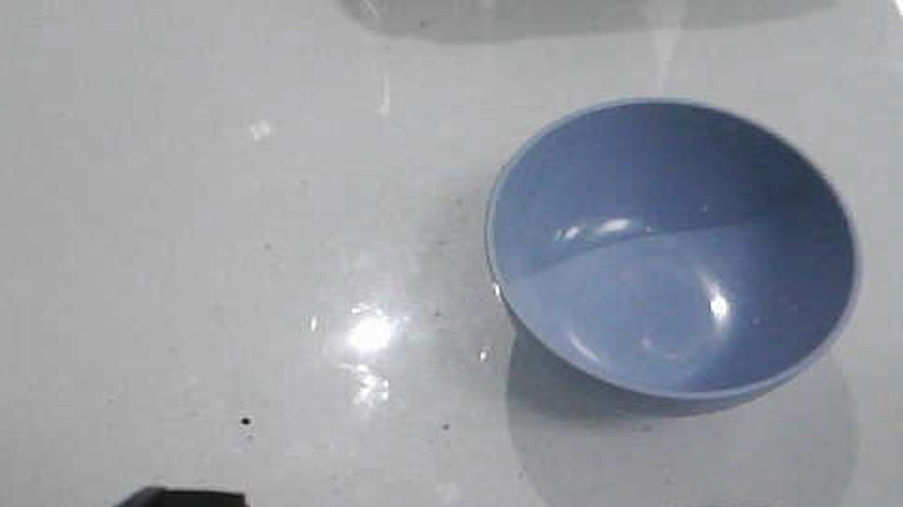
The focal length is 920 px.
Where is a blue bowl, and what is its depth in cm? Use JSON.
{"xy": [673, 251], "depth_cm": 39.2}
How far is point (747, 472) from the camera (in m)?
0.351
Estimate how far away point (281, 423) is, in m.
0.360
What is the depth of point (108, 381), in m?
0.369
